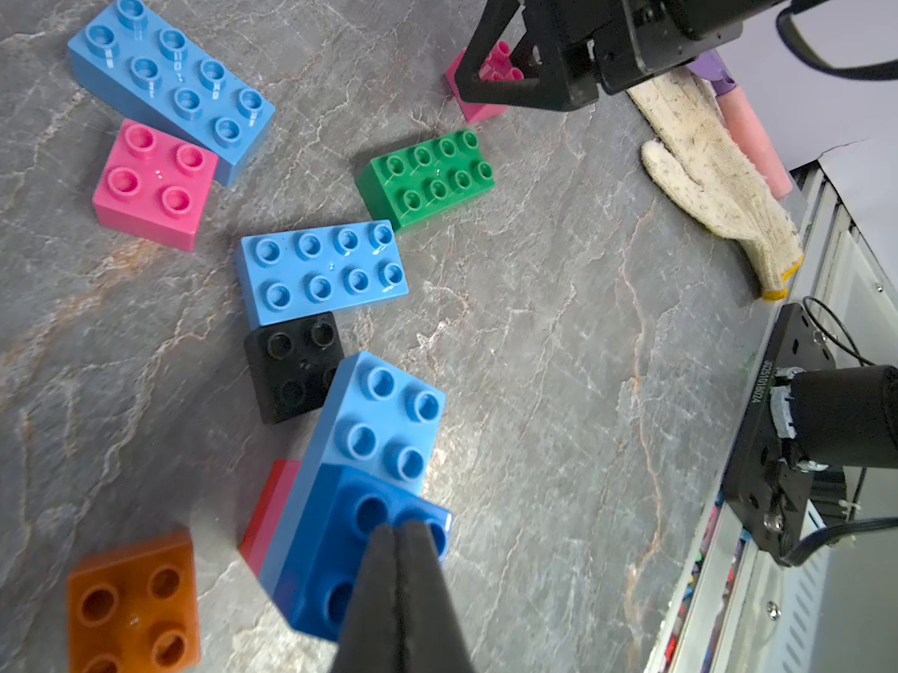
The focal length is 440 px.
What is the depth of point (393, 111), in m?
0.23
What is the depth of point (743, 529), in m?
0.29
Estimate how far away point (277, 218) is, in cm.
18.9
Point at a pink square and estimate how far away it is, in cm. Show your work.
Pixel: (150, 197)
Edge pixels: (139, 236), (171, 135)
Size in pixels = √((171 - 139)² + (236 - 135)²) = 106 px
Real size ≈ 3.6 cm
Distance = focal length · real size / size in pixels = 440 · 3.6 / 106 = 14.9 cm
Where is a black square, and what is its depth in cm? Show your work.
Pixel: (294, 349)
Edge pixels: (287, 322), (309, 411)
Size in pixels = √((309 - 287)² + (411 - 322)²) = 92 px
Real size ≈ 3.1 cm
Distance = focal length · real size / size in pixels = 440 · 3.1 / 92 = 14.8 cm
